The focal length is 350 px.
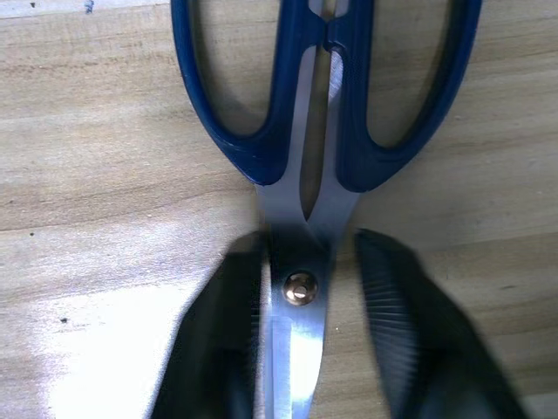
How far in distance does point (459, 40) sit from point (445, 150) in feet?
0.103

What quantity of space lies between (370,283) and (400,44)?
70 mm

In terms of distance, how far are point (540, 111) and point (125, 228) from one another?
13.4 centimetres

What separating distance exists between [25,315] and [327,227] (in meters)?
0.098

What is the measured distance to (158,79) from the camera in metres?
0.098

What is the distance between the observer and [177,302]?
0.108 metres

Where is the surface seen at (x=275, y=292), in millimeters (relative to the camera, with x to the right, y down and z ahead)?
(0, 24, 101)

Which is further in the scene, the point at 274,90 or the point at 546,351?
the point at 546,351

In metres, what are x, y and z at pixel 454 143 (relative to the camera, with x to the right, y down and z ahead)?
(0.055, -0.021, 0.105)

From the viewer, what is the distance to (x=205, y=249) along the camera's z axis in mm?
106

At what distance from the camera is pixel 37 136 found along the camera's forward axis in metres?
0.099

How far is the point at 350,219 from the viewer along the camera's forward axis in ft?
0.346

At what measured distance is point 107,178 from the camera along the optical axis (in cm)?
10.1

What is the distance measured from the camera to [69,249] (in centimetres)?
10.4

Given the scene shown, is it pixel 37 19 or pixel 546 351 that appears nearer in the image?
pixel 37 19

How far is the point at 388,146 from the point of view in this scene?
0.102m

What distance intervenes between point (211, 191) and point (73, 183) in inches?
1.60

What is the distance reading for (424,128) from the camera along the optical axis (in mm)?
98

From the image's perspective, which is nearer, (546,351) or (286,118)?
(286,118)

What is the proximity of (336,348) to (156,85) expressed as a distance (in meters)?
0.099

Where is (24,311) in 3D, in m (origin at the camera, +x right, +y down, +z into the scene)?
(-0.079, 0.032, 0.106)
